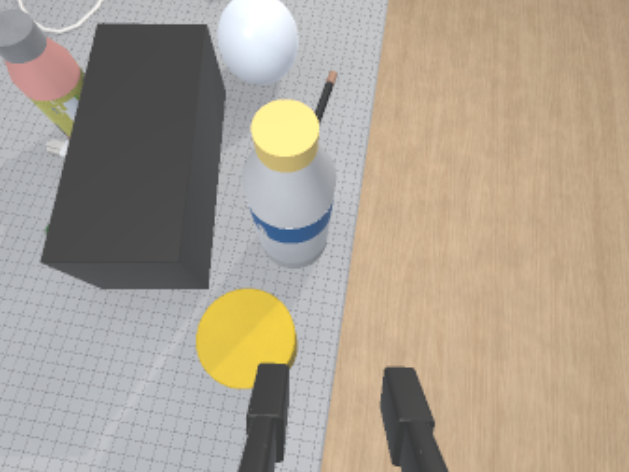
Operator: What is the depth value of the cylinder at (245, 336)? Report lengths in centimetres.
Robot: 19.8 cm.
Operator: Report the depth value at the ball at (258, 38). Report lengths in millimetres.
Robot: 287 mm.
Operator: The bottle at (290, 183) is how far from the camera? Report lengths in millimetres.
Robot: 178 mm.
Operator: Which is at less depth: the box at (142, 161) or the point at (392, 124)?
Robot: The box at (142, 161).
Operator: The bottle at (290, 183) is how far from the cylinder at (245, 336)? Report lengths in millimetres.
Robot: 87 mm.
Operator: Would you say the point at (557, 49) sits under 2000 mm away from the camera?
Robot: Yes.
